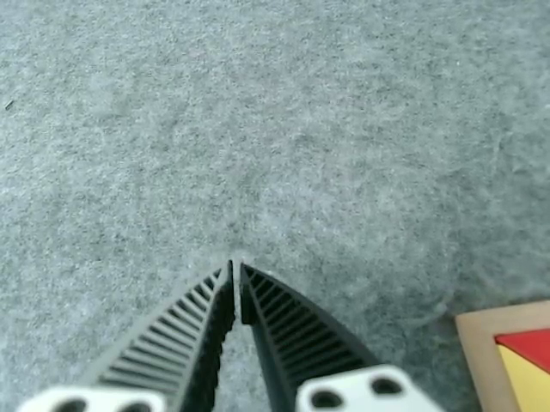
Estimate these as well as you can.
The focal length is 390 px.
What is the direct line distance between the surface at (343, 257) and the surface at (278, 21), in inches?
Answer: 6.0 inches
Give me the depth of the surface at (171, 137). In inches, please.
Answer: 8.5 inches
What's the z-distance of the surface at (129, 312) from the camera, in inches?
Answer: 7.0 inches
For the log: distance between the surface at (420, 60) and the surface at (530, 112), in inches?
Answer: 2.2 inches
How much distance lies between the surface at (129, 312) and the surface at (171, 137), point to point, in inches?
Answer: 3.8 inches
